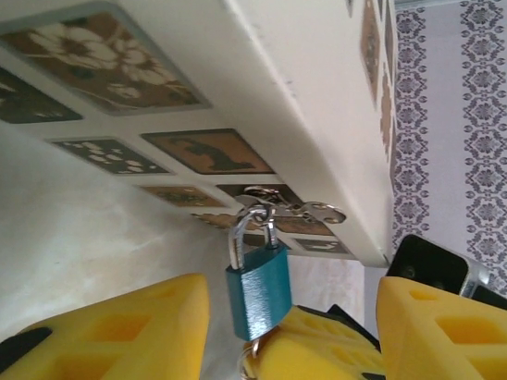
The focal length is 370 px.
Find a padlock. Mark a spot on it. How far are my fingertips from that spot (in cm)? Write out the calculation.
Where the fingertips would meet: at (293, 293), depth ≈ 9.4 cm
Padlock: at (257, 277), depth ≈ 11.7 cm
Forward = object depth - fingertip depth = 11.7 - 9.4 = 2.3 cm
Right of the fingertips ≈ -1.1 cm
Down from the fingertips ≈ 0.3 cm
Total distance = √(forward² + right² + down²) = √(2.3² + (-1.1)² + 0.3²) = 2.6 cm
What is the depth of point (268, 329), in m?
0.12
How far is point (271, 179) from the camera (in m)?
0.11
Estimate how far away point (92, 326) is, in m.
0.07
